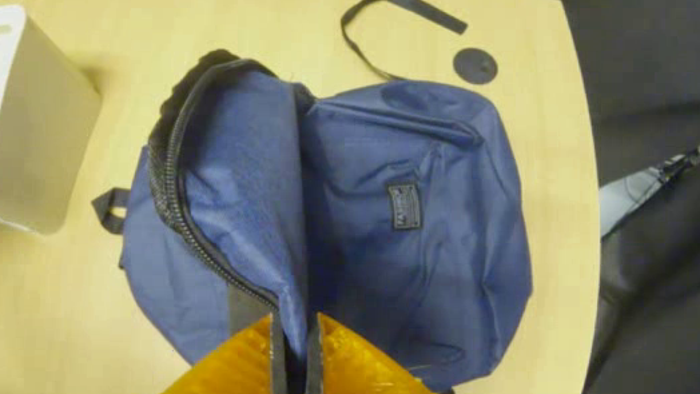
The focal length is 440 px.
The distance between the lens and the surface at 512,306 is 36 centimetres.
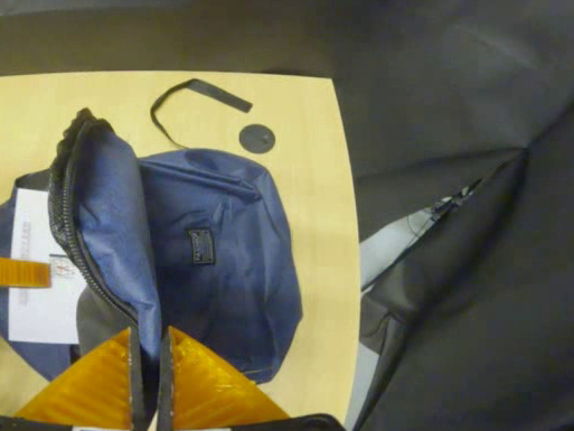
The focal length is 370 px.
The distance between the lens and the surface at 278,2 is 40 centimetres.
